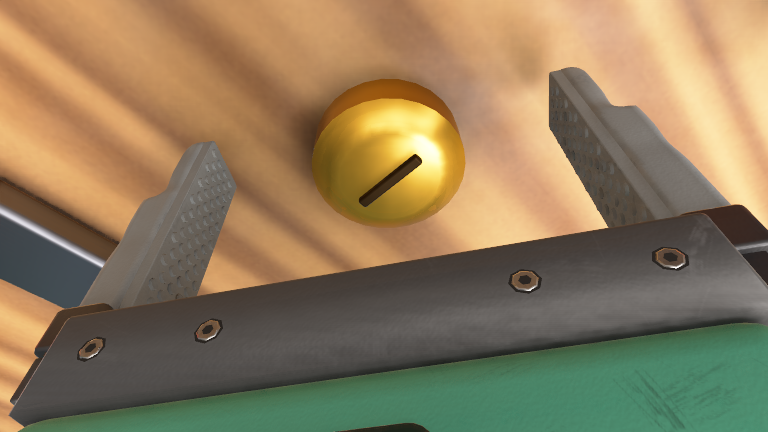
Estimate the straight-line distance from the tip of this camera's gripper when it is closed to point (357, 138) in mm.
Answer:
8

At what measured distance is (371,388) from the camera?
6.3 centimetres

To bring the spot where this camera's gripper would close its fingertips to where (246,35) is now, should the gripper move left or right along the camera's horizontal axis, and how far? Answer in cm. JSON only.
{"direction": "left", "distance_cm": 4.5}

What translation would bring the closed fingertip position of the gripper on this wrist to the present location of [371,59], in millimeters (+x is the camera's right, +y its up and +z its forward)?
(-3, 26, 4)

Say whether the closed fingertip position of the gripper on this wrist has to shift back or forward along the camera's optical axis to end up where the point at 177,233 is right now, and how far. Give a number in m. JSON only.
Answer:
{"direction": "back", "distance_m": 0.034}

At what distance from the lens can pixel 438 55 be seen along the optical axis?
0.17m

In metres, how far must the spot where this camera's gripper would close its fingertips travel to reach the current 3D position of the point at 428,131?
0.02

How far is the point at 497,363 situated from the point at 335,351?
23 mm

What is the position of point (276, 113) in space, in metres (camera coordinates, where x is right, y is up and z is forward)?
(-0.040, 0.038, 0.178)

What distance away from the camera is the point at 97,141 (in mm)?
184

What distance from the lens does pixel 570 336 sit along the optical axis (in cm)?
6.3

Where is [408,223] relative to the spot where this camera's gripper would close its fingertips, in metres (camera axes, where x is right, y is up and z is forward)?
(0.011, -0.031, 0.026)

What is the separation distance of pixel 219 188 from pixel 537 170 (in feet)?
0.41

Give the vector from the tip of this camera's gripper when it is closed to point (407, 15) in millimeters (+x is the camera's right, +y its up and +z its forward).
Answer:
(9, 38, -5)

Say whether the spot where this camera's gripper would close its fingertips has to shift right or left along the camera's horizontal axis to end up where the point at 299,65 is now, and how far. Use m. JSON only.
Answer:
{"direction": "left", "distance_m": 0.028}

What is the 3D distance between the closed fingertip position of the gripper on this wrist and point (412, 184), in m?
0.02

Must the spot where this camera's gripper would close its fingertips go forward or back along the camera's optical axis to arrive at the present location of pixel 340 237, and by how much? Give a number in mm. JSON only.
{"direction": "forward", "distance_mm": 55}

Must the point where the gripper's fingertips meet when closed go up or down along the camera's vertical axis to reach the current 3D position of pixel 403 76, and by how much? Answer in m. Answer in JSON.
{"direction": "up", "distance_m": 0.021}

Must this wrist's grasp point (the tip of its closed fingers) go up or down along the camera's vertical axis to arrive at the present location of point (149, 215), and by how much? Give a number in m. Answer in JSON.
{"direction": "down", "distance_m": 0.028}
